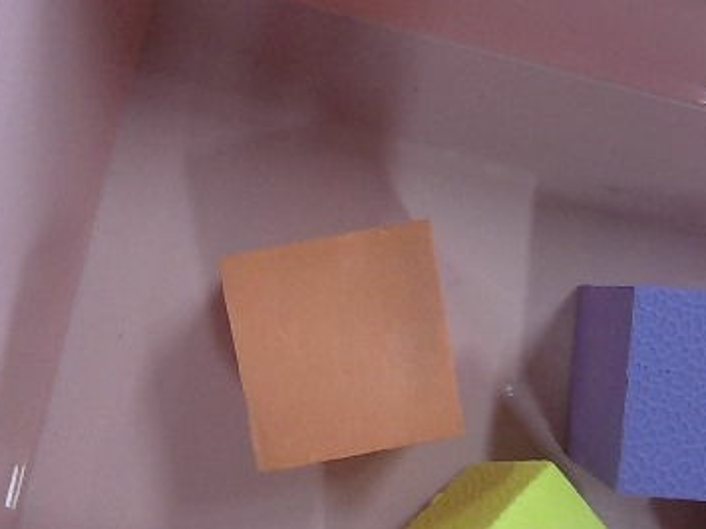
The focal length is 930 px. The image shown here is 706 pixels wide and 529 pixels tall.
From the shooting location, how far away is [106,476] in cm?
32.2

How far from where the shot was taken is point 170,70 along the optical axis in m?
0.323

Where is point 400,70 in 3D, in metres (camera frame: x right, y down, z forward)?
(0.017, -0.068, 0.324)

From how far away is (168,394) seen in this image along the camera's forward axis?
0.322m

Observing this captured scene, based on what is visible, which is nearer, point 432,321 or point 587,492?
point 432,321

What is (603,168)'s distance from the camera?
0.324 m

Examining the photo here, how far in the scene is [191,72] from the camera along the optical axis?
1.060 ft

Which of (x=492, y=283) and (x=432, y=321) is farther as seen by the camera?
(x=492, y=283)

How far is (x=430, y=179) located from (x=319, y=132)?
4.2 cm

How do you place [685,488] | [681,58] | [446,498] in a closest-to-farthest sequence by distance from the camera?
[685,488] → [681,58] → [446,498]

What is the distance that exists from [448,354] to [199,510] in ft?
0.381

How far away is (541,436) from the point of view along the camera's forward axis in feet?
1.061

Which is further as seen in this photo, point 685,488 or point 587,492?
point 587,492

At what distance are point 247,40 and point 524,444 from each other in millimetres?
171

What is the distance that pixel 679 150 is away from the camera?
325 mm

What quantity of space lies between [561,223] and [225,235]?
0.118 metres

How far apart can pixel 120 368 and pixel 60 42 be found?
0.373 feet

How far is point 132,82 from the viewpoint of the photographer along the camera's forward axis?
0.323 m

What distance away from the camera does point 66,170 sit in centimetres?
28.9

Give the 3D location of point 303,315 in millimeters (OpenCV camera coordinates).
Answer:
(-14, 14, 262)

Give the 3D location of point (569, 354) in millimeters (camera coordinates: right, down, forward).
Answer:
(77, 32, 324)

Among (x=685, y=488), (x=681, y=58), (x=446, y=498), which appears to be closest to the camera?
(x=685, y=488)

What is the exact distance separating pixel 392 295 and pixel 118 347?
0.365 ft
